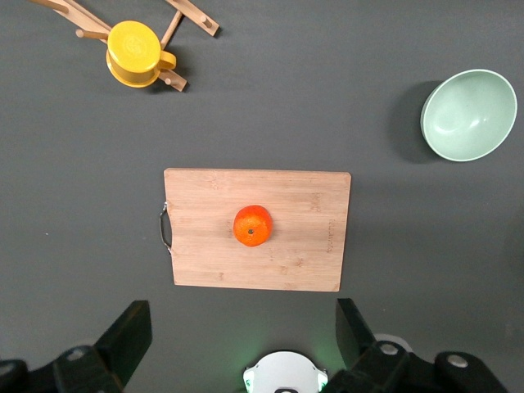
Which direction and how far sideways to align the fingertips with the yellow cup in centimeters? Count right as positive. -> -15.9
Which direction and how far sideways to align the fingertips with the wooden cutting board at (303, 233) in centimeters? Positive means right. -> 8.2
How far should the end effector advance along its axis to be level with the wooden cutting board in centimeters? -> 42.4
